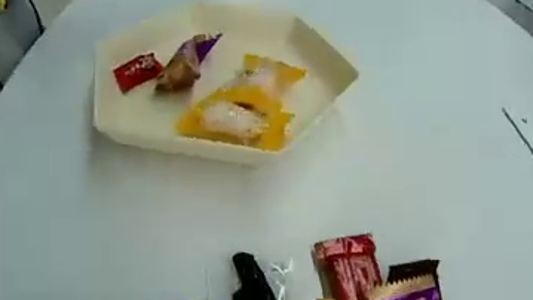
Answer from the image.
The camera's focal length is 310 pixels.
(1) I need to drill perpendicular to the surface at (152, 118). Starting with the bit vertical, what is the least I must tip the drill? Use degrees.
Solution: ~0 deg.
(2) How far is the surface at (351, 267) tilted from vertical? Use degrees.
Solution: ~75 deg.
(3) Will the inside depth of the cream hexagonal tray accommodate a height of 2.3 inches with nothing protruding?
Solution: No.
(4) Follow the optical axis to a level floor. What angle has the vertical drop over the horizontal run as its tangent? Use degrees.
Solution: ~47 deg.
